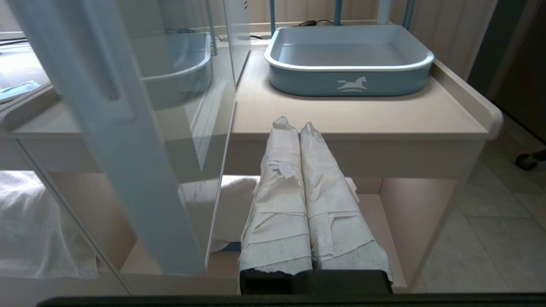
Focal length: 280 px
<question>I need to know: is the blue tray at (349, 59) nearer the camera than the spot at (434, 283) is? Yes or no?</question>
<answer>Yes</answer>
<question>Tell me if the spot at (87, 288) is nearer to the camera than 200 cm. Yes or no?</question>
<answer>Yes</answer>
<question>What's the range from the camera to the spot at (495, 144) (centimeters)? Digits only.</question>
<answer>181.5</answer>
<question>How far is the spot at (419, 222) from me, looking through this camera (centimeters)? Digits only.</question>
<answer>68.9</answer>
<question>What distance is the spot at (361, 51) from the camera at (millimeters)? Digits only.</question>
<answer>762</answer>
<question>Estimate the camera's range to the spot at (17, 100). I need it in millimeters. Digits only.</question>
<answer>544</answer>
